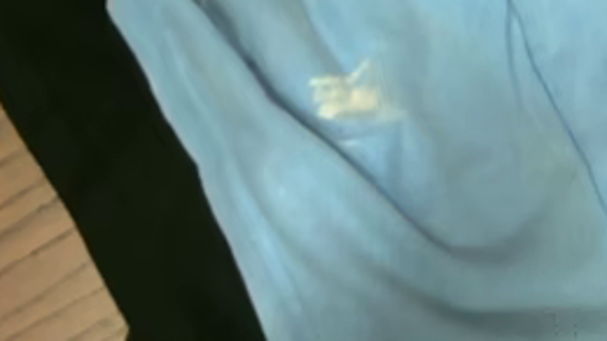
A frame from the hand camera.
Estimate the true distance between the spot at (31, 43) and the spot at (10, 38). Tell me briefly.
It comes to 7 mm.

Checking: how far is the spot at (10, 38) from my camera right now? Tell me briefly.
240 mm, roughly.

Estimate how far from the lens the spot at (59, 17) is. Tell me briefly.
About 239 mm.

